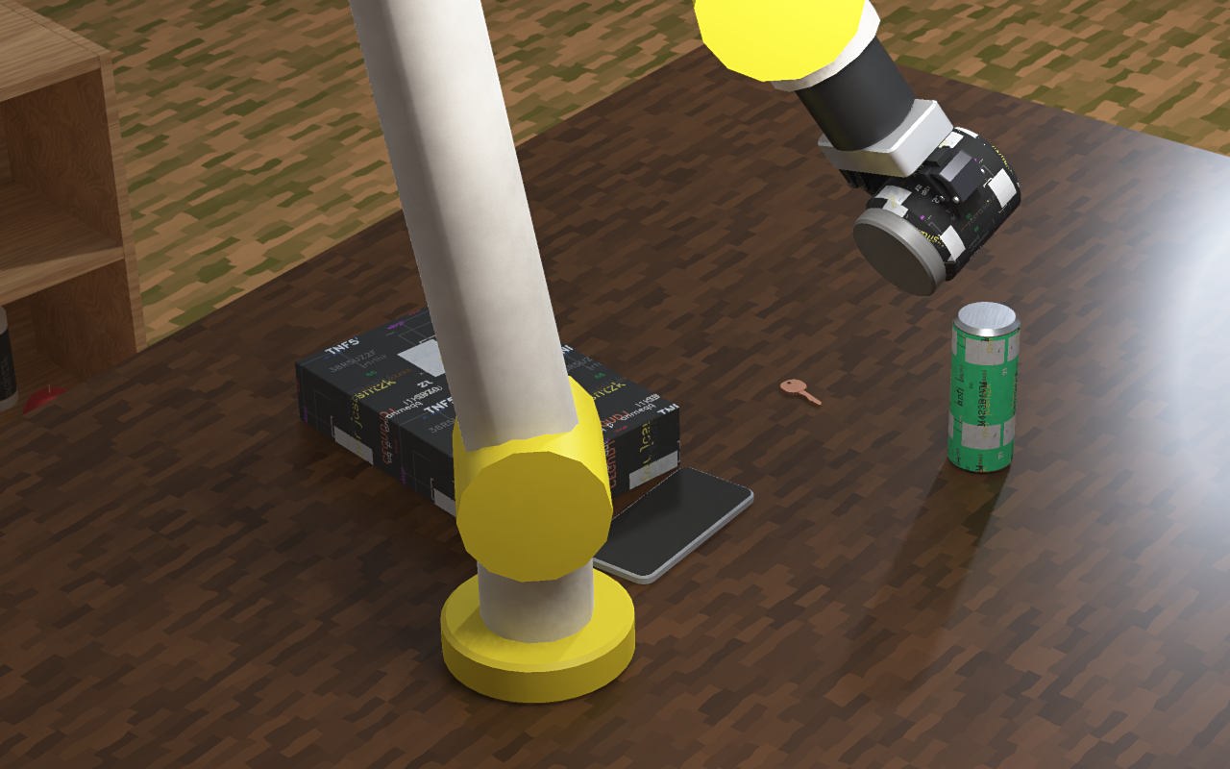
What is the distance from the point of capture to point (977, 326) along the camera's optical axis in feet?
7.320

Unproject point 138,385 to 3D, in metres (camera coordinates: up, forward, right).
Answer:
(-0.001, 2.452, -0.411)

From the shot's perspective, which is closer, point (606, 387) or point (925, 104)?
point (925, 104)

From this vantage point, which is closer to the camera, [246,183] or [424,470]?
[424,470]

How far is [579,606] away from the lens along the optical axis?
205.0 centimetres

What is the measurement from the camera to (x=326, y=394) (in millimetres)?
2346

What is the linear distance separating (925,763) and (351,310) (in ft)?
2.670

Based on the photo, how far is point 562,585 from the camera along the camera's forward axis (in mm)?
2029

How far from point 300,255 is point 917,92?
1.935 meters

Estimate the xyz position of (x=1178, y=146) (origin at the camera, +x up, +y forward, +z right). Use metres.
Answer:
(0.235, 2.809, 0.558)

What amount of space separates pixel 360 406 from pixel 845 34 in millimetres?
659

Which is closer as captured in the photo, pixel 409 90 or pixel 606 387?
pixel 409 90

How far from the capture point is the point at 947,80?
295.9cm

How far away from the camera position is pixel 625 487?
2281 millimetres

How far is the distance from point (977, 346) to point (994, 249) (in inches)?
16.34

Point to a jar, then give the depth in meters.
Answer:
(928,227), 1.896 meters

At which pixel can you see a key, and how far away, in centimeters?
(798, 390), 241.1 centimeters

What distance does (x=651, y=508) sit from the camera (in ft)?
7.371

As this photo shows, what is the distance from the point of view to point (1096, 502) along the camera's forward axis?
225.4 cm
